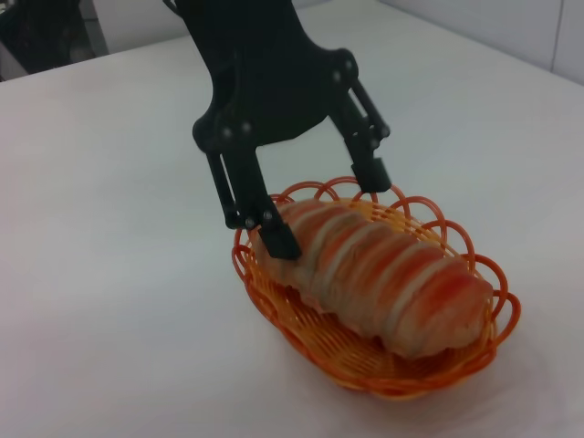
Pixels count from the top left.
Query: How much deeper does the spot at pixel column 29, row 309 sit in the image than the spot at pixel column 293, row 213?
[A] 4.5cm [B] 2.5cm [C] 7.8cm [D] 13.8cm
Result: C
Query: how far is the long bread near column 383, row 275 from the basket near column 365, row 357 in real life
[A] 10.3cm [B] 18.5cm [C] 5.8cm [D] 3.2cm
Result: C
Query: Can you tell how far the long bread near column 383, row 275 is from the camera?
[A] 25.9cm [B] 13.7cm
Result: A
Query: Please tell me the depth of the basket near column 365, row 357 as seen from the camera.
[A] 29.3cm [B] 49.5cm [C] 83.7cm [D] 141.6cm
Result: A
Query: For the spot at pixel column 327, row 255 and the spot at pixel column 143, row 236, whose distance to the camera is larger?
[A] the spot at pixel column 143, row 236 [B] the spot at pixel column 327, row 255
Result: A
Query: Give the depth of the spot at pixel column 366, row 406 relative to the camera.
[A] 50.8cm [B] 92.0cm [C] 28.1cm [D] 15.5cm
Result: C
